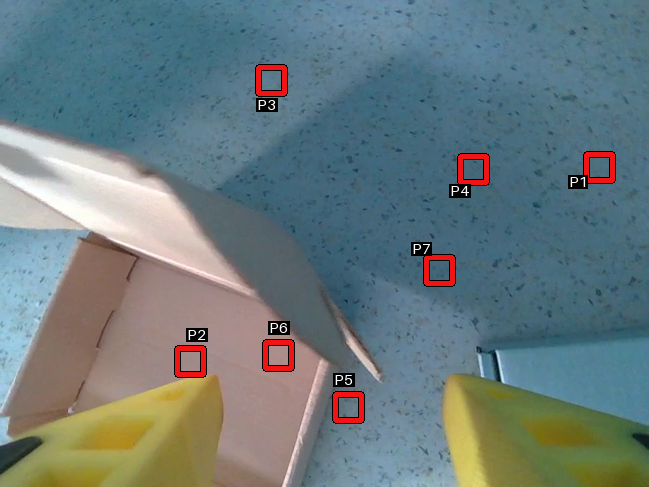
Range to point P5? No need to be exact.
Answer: 21 centimeters
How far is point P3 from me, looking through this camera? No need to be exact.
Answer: 25 centimeters
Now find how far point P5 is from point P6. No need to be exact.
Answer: 5 centimeters
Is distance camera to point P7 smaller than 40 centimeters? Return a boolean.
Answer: True
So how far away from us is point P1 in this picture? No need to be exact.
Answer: 20 centimeters
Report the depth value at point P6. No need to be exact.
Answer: 22 centimeters
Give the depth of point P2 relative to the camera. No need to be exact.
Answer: 23 centimeters
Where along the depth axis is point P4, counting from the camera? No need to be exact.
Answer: 21 centimeters
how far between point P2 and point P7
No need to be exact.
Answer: 15 centimeters
